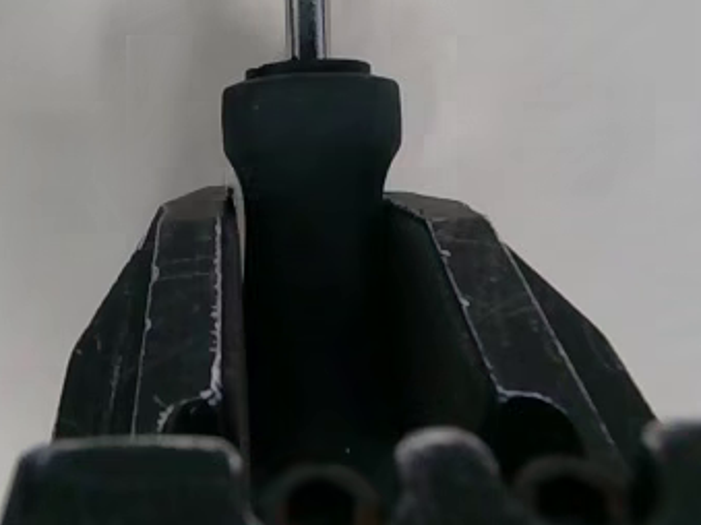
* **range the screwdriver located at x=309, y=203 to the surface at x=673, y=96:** 2.1 in
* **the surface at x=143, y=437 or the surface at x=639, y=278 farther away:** The surface at x=639, y=278
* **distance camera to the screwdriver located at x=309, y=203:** 4.0 in
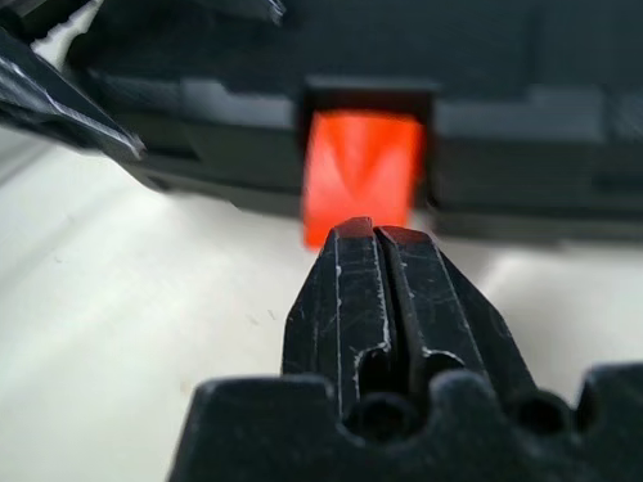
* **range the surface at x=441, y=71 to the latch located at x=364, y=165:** 1.2 in
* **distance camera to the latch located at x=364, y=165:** 4.9 in
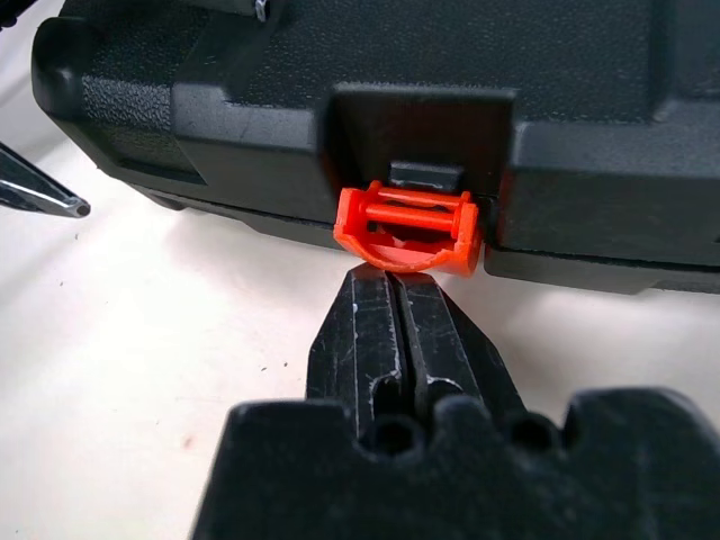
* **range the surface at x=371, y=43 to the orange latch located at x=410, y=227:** 1.5 in
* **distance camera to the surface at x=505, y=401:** 2.5 in
